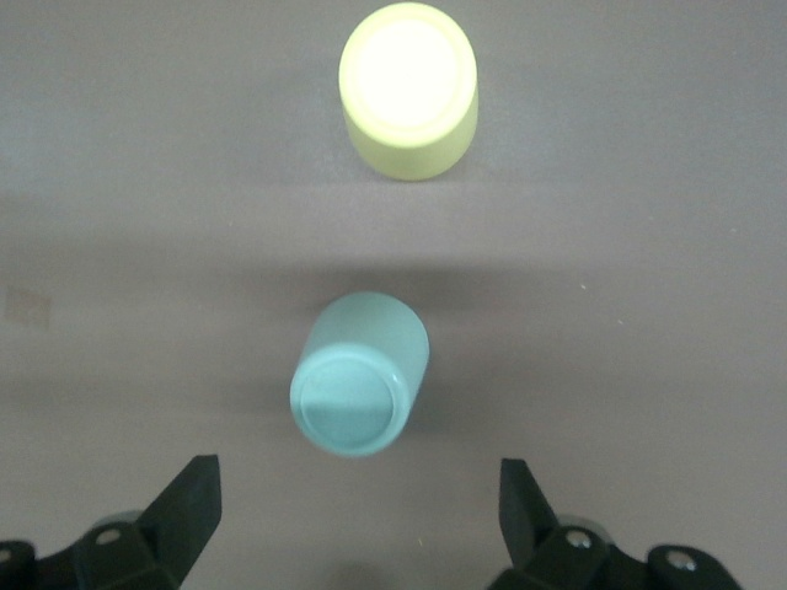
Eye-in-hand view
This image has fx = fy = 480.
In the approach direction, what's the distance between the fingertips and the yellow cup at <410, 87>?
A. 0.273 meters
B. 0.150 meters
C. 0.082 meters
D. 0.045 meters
D
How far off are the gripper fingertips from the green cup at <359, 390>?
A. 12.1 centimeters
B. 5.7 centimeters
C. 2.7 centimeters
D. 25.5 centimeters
B
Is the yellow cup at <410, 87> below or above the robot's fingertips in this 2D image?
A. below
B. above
B
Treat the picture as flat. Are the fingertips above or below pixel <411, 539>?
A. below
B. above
B
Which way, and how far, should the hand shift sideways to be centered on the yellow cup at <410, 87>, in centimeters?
Right 1.7 centimeters
